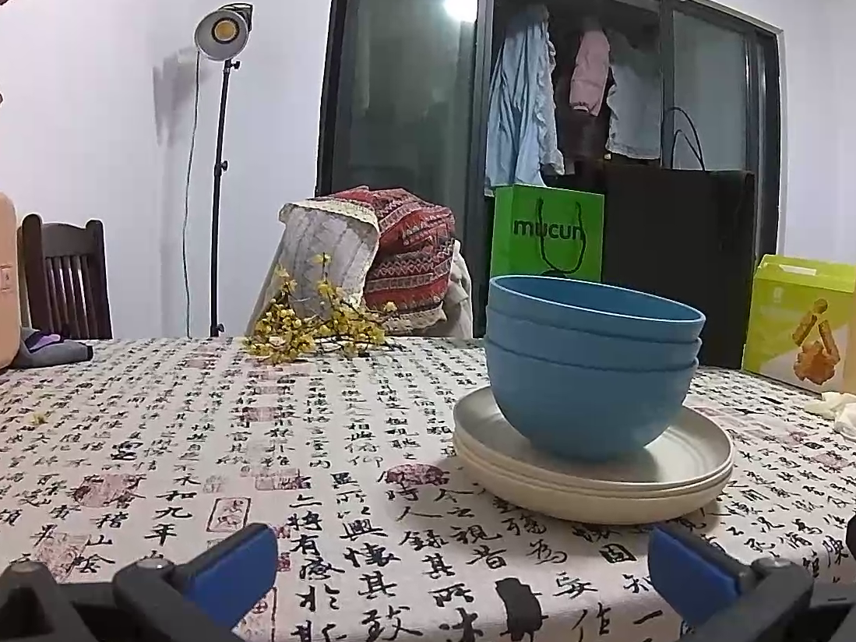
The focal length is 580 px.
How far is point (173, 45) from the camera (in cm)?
171.4
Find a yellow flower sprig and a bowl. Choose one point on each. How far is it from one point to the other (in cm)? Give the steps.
Yellow flower sprig: pixel (276, 349), depth: about 75.7 cm
Bowl: pixel (579, 412), depth: about 35.0 cm
Offset across the image: about 32.9 cm
Depth offset = 75.7 - 35.0 = 40.7 cm
Straight-line distance = sqrt(offset across the image^2 + depth offset^2) = sqrt(32.9^2 + 40.7^2) = 52.3 cm
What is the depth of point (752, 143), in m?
2.693
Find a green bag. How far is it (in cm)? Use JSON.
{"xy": [545, 230], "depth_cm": 93.7}
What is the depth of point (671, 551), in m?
0.132
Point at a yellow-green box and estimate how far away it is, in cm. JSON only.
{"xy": [801, 300], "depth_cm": 78.4}
